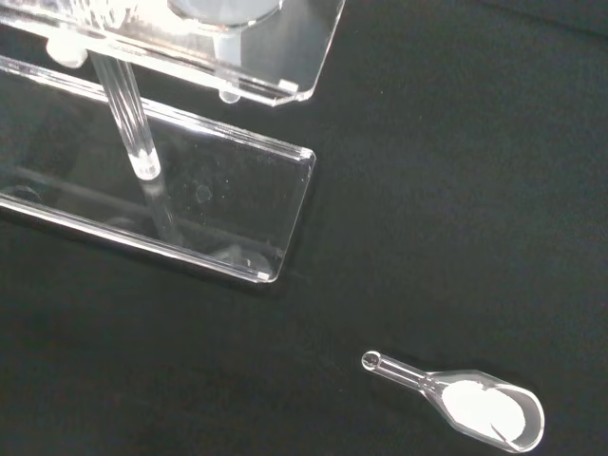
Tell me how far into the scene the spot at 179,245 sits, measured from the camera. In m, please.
0.356 m

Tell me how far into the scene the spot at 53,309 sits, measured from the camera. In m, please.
0.336 m

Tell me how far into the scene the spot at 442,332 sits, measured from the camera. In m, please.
0.354 m

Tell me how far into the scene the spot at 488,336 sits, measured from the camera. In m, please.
0.356 m

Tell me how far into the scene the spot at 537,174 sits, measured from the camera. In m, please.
0.403 m

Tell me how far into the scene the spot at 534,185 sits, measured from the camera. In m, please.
0.399 m

